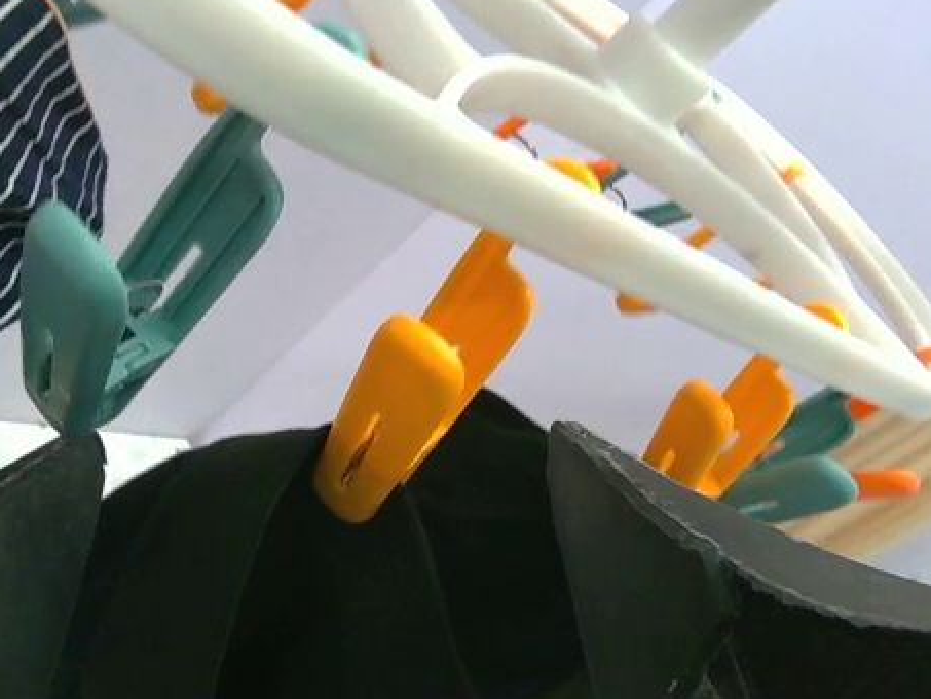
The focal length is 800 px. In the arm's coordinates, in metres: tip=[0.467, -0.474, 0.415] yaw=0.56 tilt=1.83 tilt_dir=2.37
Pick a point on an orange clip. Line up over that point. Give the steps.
Orange clip: pixel (399, 410)
Spot straight below the gripper: (326, 445)
Error right in the picture ~ -0.004 m
Error up in the picture ~ -0.016 m, ignoring height (the point only appears above the landing spot because of the viewpoint)
Picture right, in the arm's axes = (cos(yaw), sin(yaw)) = (cos(0.56), sin(0.56)) = (0.847, 0.531)
Picture up, in the arm's axes = (-sin(yaw), cos(yaw)) = (-0.531, 0.847)
Move = error right * picture right + error up * picture up = -0.004 * (0.847, 0.531) + (-0.016) * (-0.531, 0.847) = (0.005, -0.016) m
Goal = tip + move = (0.467, -0.474) + (0.005, -0.016) = (0.472, -0.490) m
Length of the move = sqrt(0.005**2 + (-0.016)**2) = 0.017 m
Already lined up (within 0.02 m)? 0.017 < 0.02, so yes
